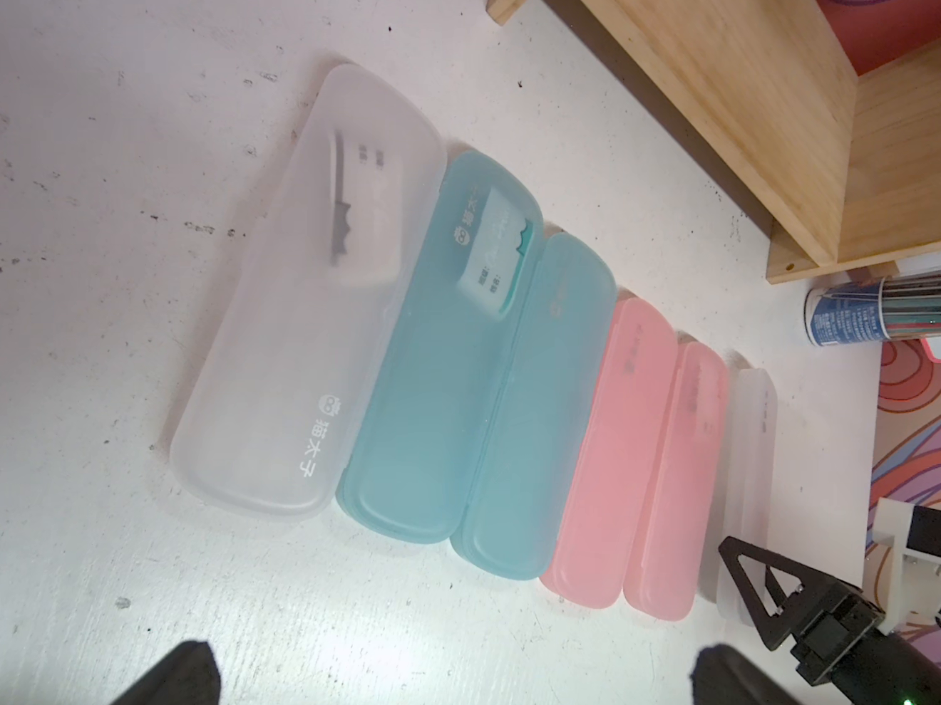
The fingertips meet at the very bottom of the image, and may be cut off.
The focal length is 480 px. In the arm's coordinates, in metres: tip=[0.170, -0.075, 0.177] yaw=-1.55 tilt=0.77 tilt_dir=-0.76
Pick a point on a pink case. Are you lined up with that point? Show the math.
Pink case: at (619, 448)
Spot straight below the gripper: (275, 526)
Gap right in the image ≈ 0.248 m
Gap up in the image ≈ 0.030 m
Image right, in the arm's axes = (cos(yaw), sin(yaw)) = (cos(-1.55), sin(-1.55)) = (0.021, -1.000)
Image up, in the arm's axes = (-sin(yaw), cos(yaw)) = (1.000, 0.021)
Move = gap right × image right + gap up × image up = 0.248 × (0.021, -1.000) + 0.030 × (1.000, 0.021) = (0.035, -0.247) m
Goal = tip + move = (0.170, -0.075) + (0.035, -0.247) = (0.205, -0.322) m
Distance to move = √(0.035² + (-0.247)²) = 0.249 m
Lined up (within 0.02 m)? 0.249 ≥ 0.02, so no
